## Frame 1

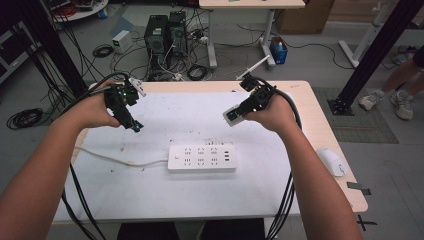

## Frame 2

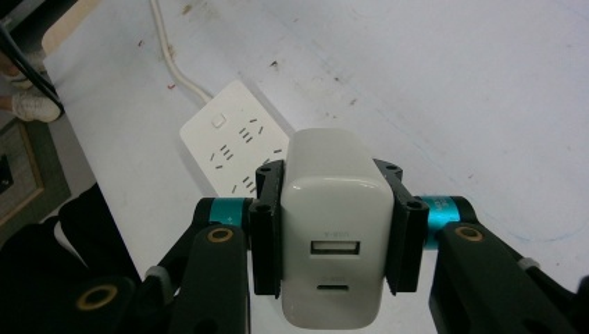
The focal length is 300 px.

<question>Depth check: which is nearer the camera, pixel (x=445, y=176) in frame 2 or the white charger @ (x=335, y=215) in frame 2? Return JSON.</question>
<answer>{"answer": "white charger @ (x=335, y=215) in frame 2"}</answer>
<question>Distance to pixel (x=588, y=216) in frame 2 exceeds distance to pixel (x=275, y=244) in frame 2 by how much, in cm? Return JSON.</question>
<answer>{"answer_cm": 14.3}</answer>
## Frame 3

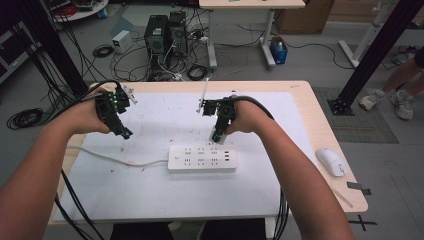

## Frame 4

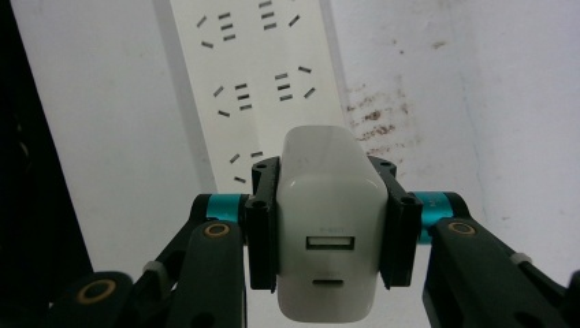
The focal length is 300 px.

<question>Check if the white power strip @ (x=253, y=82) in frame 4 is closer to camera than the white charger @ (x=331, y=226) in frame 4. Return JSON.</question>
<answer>{"answer": false}</answer>
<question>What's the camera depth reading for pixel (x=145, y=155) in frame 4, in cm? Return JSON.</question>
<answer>{"answer_cm": 22.2}</answer>
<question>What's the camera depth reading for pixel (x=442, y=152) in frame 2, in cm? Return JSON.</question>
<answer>{"answer_cm": 26.3}</answer>
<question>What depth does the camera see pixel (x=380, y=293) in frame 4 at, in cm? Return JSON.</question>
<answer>{"answer_cm": 21.6}</answer>
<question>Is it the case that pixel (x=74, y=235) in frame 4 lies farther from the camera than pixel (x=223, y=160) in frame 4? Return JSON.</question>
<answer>{"answer": true}</answer>
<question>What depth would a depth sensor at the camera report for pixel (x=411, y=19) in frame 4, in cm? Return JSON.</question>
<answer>{"answer_cm": 19.0}</answer>
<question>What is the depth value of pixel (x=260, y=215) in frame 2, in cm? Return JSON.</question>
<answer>{"answer_cm": 7.5}</answer>
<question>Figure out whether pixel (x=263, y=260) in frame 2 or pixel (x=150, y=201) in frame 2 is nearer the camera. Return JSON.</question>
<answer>{"answer": "pixel (x=263, y=260) in frame 2"}</answer>
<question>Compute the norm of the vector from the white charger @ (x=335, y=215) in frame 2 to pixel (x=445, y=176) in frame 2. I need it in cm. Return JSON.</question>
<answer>{"answer_cm": 21.5}</answer>
